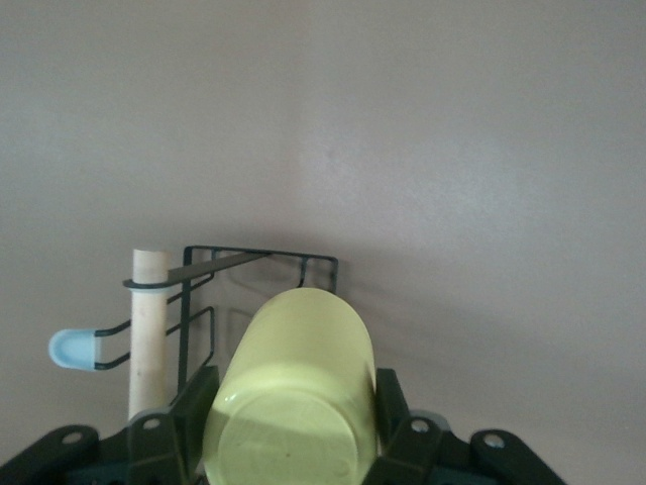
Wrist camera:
(1) Please report the distance between the lens and point 283,197.
A) 15.3cm B) 32.8cm
Solution: B
(2) Between point 39,92 and point 610,427, which is nearer the lens?
A) point 610,427 B) point 39,92
Solution: A
(3) Taking depth into account, what's the distance between point 610,427 and point 283,197?
A) 31.8cm B) 64.3cm C) 15.7cm
Solution: A
(4) Distance from point 39,92 to point 205,98?
A) 15.9cm B) 33.0cm
Solution: A
(5) What's the camera depth reading for point 205,98?
A) 22.7cm B) 48.6cm C) 33.2cm
Solution: C
(6) quick q: point 27,31 farther from cam than point 339,370?
A) Yes B) No
Solution: A
(7) How far does point 525,378 lie from the point of view of this shot?
A) 31.0cm B) 46.1cm
Solution: A
